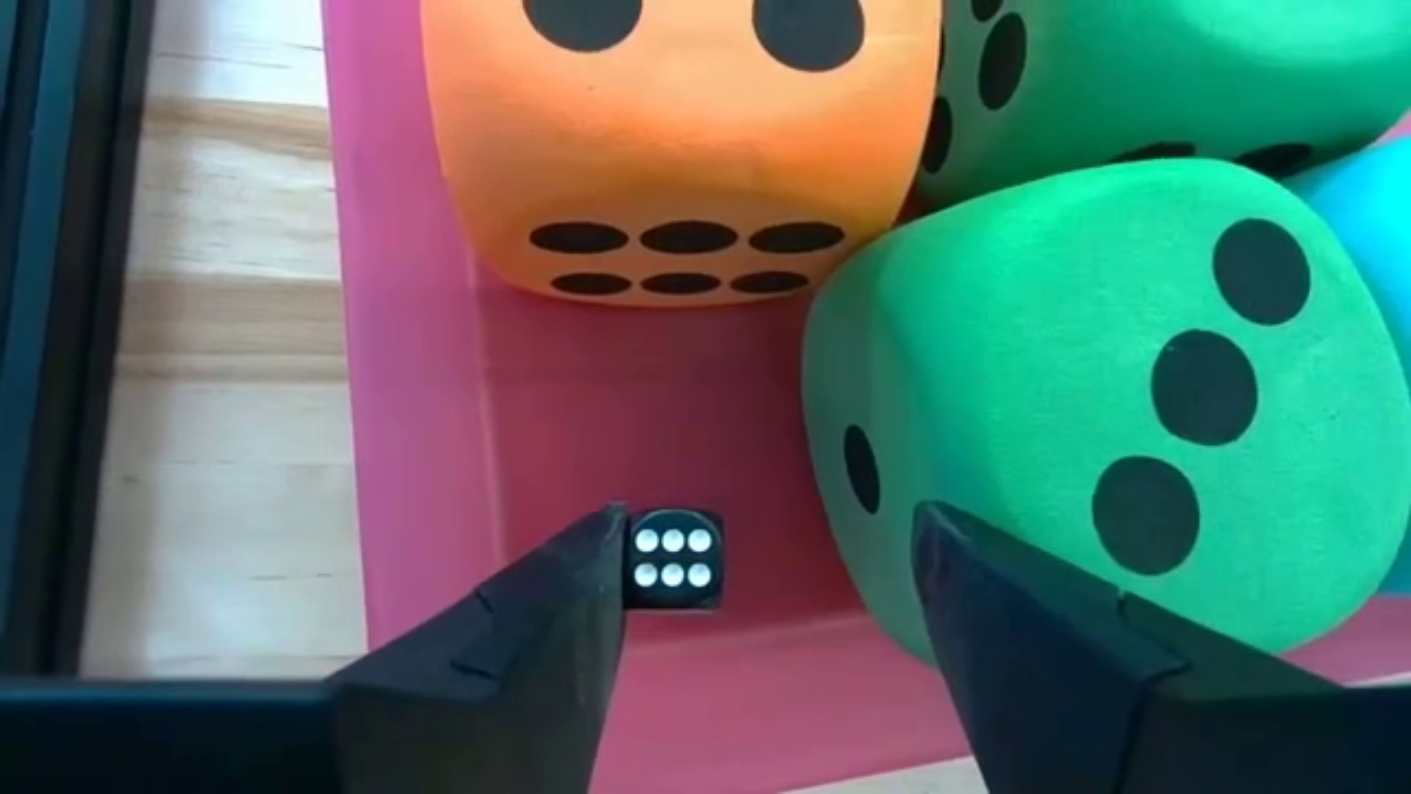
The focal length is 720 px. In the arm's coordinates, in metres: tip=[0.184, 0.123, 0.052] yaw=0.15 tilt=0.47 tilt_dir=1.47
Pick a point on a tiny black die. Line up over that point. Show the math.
Tiny black die: at (662, 578)
Going straight down, the gripper lands at: (719, 510)
Error right in the picture ≈ -0.018 m
Error up in the picture ≈ -0.006 m
Picture right, in the arm's axes = (cos(yaw), sin(yaw)) = (cos(0.15), sin(0.15)) = (0.989, 0.149)
Picture up, in the arm's axes = (-sin(yaw), cos(yaw)) = (-0.149, 0.989)
Move = error right × picture right + error up × picture up = -0.018 × (0.989, 0.149) + (-0.006) × (-0.149, 0.989) = (-0.017, -0.009) m
Target = tip + move = (0.184, 0.123) + (-0.017, -0.009) = (0.167, 0.114) m
Distance to move = √((-0.017)² + (-0.009)²) = 0.019 m
Lined up to begin with (within 0.02 m)? 0.019 < 0.02, so yes
